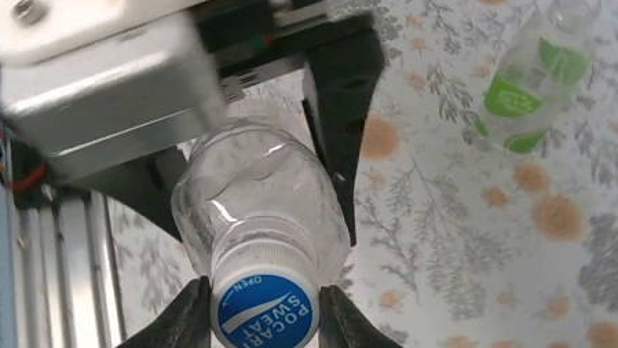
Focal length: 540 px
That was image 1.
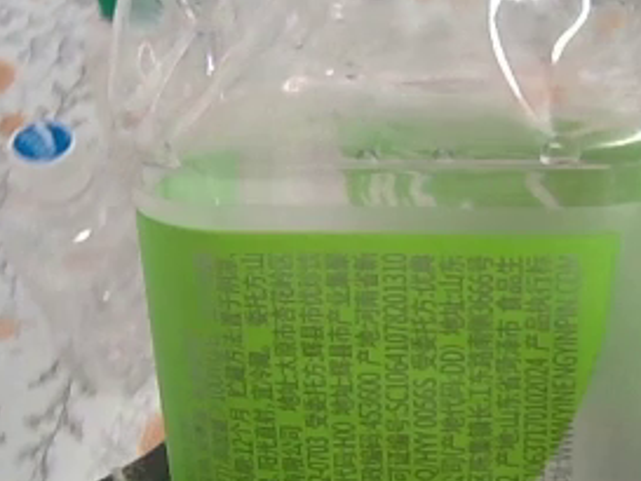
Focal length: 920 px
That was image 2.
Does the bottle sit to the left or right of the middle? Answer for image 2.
right

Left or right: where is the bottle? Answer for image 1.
right

